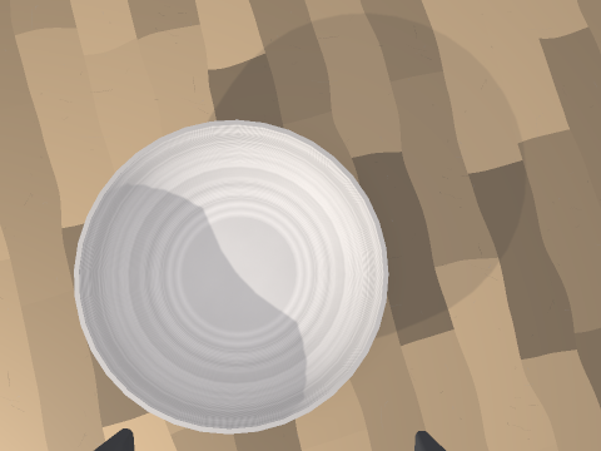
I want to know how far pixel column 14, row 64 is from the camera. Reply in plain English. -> Approximately 38.2 cm.
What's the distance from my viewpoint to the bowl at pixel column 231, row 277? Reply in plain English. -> That's 36.7 cm.
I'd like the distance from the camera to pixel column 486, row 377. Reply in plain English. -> Close to 36.9 cm.
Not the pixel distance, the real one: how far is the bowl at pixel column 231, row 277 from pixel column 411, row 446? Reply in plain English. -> Somewhere around 17.0 cm.
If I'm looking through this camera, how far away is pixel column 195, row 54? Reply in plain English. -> I'd say 38.6 cm.
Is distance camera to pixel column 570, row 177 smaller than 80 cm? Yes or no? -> yes
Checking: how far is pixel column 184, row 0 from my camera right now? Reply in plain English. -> It's roughly 39.0 cm from the lens.
